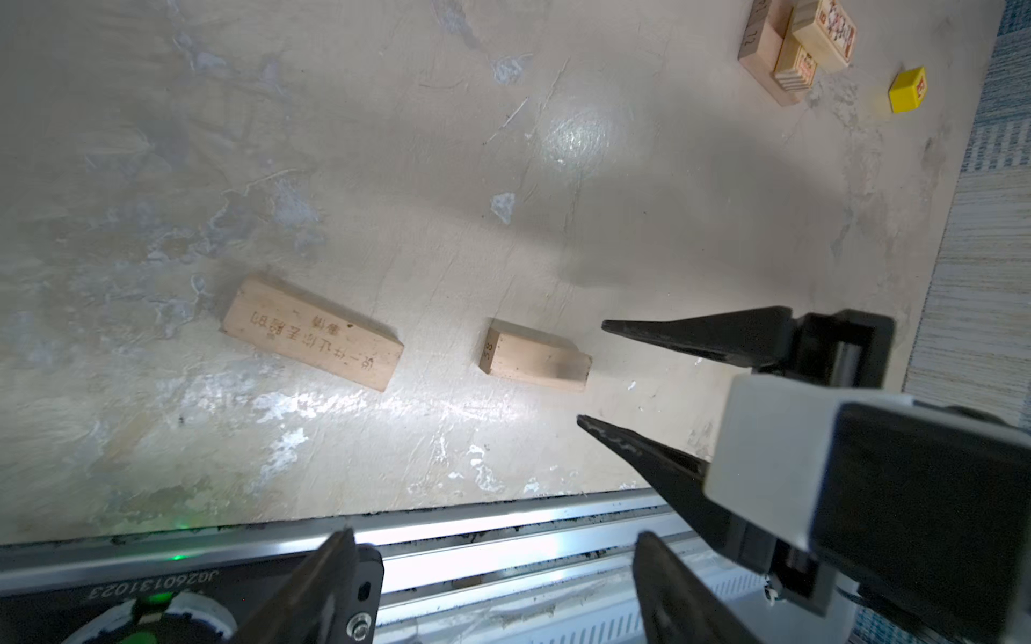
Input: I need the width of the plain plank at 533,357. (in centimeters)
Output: 2.5
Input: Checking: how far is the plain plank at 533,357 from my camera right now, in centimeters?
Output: 22.2
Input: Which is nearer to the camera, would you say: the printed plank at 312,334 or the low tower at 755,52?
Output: printed plank
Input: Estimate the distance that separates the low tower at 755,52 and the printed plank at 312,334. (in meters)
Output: 0.361
